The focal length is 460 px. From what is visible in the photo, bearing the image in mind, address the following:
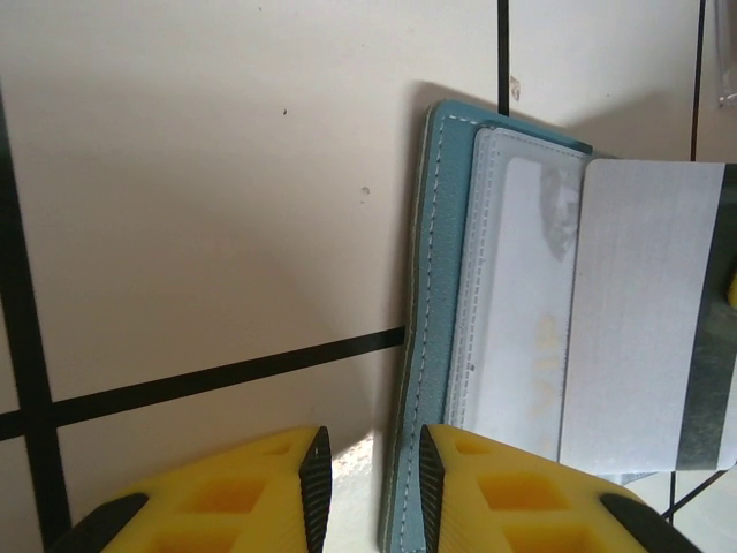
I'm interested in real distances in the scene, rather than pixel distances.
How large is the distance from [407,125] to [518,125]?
0.029 meters

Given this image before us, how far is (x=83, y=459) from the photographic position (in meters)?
0.071

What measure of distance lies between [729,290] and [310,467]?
0.389 feet

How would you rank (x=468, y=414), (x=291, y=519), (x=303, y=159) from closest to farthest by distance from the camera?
1. (x=291, y=519)
2. (x=303, y=159)
3. (x=468, y=414)

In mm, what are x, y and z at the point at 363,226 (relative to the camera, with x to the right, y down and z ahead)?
(-1, -11, 93)

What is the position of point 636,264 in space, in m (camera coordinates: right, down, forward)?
(0.071, -0.004, 0.120)

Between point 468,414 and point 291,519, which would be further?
point 468,414

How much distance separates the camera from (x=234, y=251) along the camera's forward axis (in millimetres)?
80

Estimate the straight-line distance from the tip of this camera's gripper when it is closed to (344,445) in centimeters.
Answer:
0.7

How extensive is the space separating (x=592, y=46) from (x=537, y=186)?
0.168 feet

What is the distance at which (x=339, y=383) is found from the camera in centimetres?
9.4

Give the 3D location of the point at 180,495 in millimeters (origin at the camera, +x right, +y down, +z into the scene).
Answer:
(-26, 30, 64)

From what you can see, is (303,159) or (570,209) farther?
(570,209)

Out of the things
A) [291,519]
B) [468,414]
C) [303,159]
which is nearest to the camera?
[291,519]

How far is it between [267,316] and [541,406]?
0.254 feet

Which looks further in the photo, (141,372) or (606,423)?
(606,423)

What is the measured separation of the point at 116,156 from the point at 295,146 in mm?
29

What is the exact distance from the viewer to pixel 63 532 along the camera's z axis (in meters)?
0.070

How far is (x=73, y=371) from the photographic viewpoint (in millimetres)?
69

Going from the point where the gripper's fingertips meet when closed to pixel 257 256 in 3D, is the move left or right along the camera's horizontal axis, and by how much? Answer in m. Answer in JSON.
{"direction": "left", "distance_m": 0.021}

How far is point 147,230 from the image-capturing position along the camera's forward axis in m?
0.072

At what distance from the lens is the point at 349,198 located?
91 mm

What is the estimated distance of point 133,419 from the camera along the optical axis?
0.242 feet

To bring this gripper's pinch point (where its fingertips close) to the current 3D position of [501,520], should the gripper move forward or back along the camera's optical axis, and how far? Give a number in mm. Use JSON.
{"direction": "back", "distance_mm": 36}

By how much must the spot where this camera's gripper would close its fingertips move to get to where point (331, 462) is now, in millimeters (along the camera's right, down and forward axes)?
(-9, 4, 2)

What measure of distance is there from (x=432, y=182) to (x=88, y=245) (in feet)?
0.211

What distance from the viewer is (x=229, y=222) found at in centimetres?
7.9
